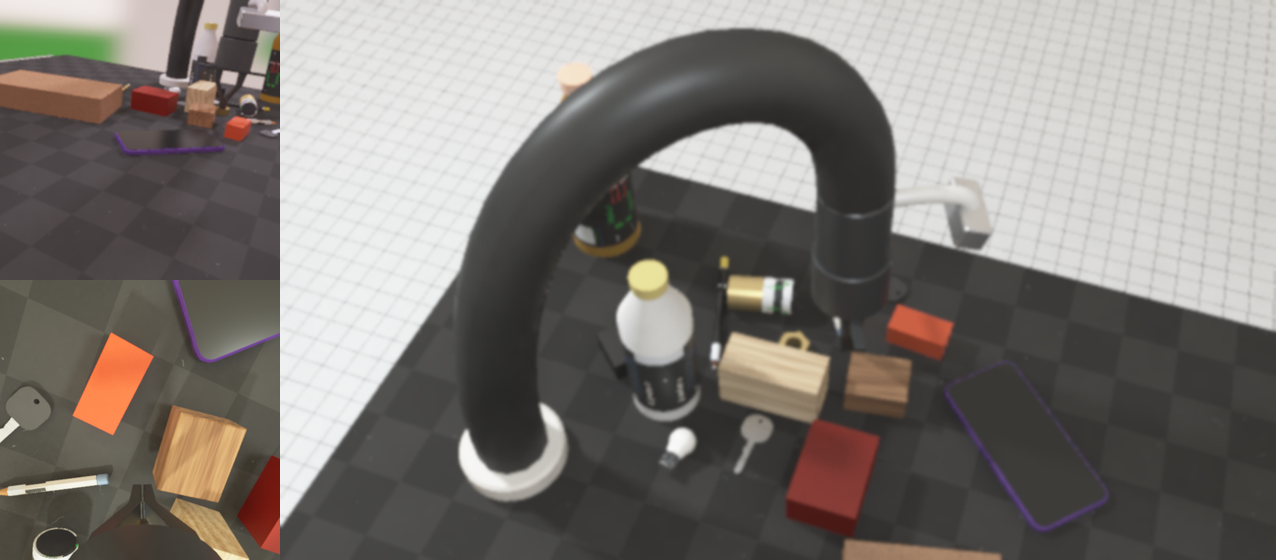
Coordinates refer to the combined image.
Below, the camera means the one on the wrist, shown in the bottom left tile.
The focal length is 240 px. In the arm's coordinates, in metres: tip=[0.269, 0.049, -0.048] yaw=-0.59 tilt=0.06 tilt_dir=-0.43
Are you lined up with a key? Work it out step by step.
Key: at (24, 412)
Spot straight below the gripper: (140, 476)
Offset right in the image ≈ -0.081 m
Offset up in the image ≈ 0.056 m
Image right, in the arm's axes = (cos(yaw), sin(yaw)) = (cos(-0.59), sin(-0.59)) = (0.831, -0.556)
Image up, in the arm's axes = (-sin(yaw), cos(yaw)) = (0.556, 0.831)
Move = offset right × image right + offset up × image up = -0.081 × (0.831, -0.556) + 0.056 × (0.556, 0.831) = (-0.036, 0.092) m
Target = tip + move = (0.269, 0.049) + (-0.036, 0.092) = (0.233, 0.141) m
Distance to move = √((-0.036)² + 0.092²) = 0.099 m
Lined up (within 0.02 m)? 0.099 ≥ 0.02, so no
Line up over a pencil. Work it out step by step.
Pencil: at (54, 485)
Spot straight below the gripper: (140, 476)
Offset right in the image ≈ -0.065 m
Offset up in the image ≈ 0.000 m
Image right, in the arm's axes = (cos(yaw), sin(yaw)) = (cos(-0.59), sin(-0.59)) = (0.831, -0.556)
Image up, in the arm's axes = (-sin(yaw), cos(yaw)) = (0.556, 0.831)
Move = offset right × image right + offset up × image up = -0.065 × (0.831, -0.556) + 0.000 × (0.556, 0.831) = (-0.054, 0.036) m
Target = tip + move = (0.269, 0.049) + (-0.054, 0.036) = (0.215, 0.085) m
Distance to move = √((-0.054)² + 0.036²) = 0.065 m
Lined up to begin with (within 0.02 m)? 0.065 ≥ 0.02, so no
